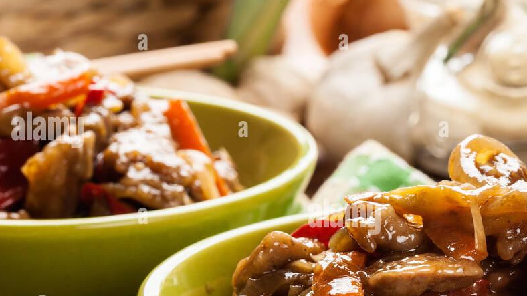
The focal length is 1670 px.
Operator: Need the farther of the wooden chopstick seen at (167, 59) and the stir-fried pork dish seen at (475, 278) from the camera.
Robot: wooden chopstick
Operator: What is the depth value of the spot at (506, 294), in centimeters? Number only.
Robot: 37.3
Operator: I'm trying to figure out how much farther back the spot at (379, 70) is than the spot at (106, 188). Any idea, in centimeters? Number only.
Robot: 23.4
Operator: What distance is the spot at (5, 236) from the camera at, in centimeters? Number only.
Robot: 43.3
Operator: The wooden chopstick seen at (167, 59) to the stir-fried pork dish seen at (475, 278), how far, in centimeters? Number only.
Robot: 31.0
